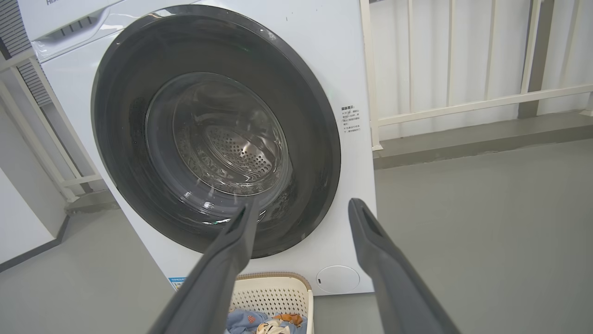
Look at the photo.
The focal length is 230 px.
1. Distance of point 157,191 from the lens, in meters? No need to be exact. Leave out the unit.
0.47
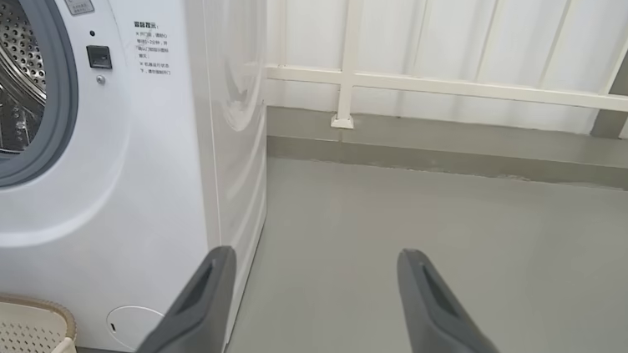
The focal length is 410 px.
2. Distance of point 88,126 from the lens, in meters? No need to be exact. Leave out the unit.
0.42
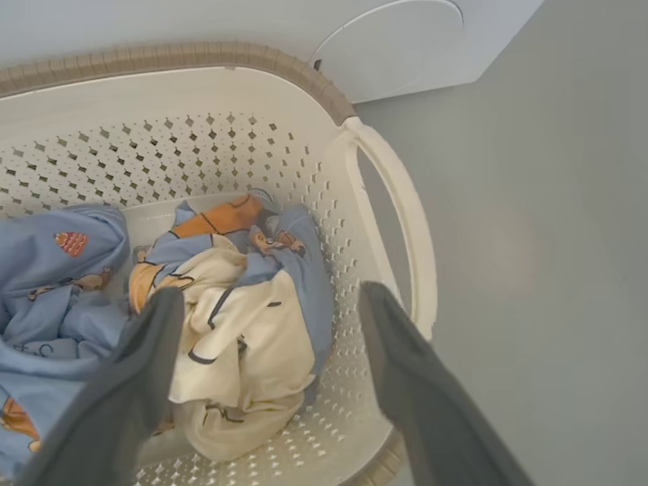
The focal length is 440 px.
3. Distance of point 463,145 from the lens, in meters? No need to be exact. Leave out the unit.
0.38
